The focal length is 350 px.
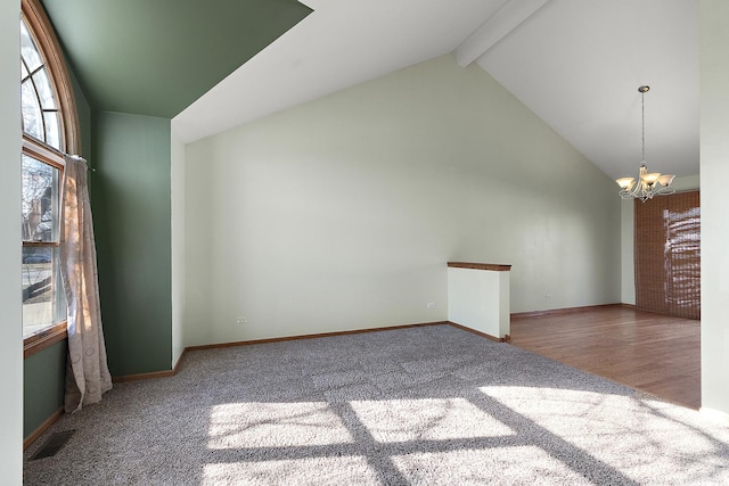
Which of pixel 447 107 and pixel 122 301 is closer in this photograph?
pixel 122 301

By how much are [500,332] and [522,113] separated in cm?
385

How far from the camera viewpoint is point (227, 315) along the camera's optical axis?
162 inches

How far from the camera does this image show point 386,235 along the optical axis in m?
4.91

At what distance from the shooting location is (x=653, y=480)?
1.71m

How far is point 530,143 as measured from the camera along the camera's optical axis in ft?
19.6

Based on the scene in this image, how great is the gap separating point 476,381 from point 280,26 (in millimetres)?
3194

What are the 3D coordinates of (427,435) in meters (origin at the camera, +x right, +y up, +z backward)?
(0.39, -1.19, -2.14)

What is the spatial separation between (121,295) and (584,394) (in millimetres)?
3949

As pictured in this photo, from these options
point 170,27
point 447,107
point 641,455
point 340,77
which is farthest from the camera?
point 447,107

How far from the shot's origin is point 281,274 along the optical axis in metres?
4.34

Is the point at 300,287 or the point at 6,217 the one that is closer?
the point at 6,217

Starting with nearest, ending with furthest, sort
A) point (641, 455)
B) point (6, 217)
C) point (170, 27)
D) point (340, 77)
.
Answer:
point (6, 217)
point (641, 455)
point (170, 27)
point (340, 77)

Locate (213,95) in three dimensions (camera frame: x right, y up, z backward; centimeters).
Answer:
(-131, 128, -300)

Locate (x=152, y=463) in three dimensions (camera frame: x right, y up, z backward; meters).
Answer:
(-1.17, -1.21, -1.90)

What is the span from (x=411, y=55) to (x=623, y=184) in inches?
122

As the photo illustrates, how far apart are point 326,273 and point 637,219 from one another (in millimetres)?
6072

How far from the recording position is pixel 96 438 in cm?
216

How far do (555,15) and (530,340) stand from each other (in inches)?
158

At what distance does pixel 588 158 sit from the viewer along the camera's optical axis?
6449 mm

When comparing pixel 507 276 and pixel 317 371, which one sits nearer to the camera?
pixel 317 371

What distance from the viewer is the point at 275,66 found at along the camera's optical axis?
2.94 m

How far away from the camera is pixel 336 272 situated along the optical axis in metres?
4.61
